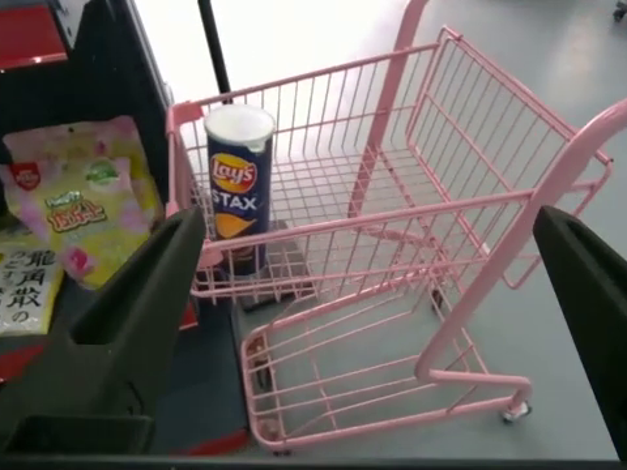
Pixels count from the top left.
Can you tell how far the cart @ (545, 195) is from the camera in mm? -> roughly 422 mm
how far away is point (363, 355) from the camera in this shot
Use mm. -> roughly 1128 mm
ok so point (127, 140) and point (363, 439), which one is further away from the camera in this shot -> point (363, 439)
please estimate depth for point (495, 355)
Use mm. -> roughly 1126 mm
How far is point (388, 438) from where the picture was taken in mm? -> roughly 999 mm
